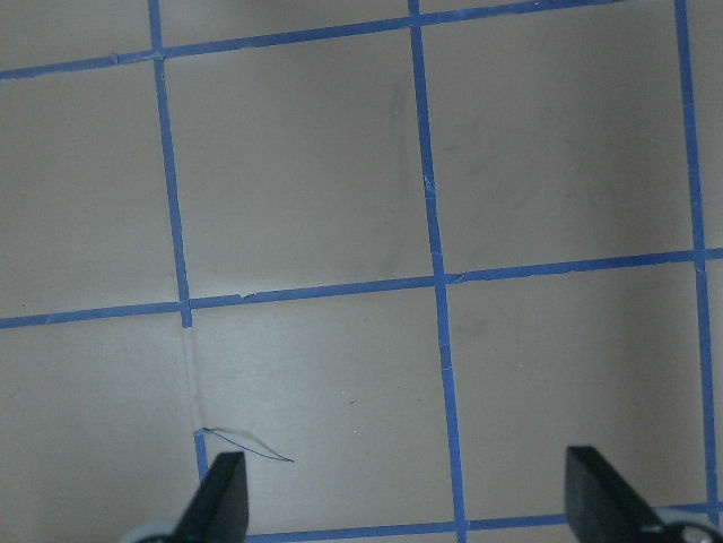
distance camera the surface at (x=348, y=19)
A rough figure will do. 48cm
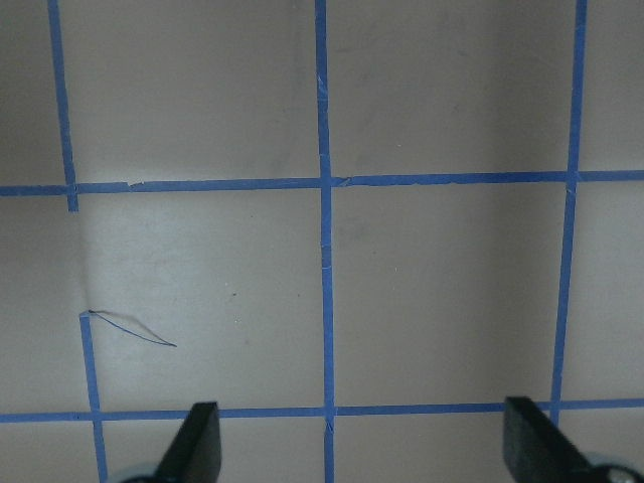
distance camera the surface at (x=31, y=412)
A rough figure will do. 49cm
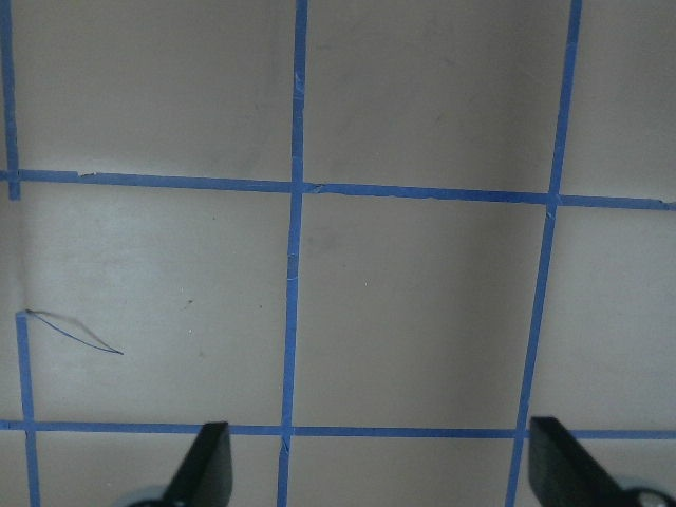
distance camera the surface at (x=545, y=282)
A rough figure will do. 47cm
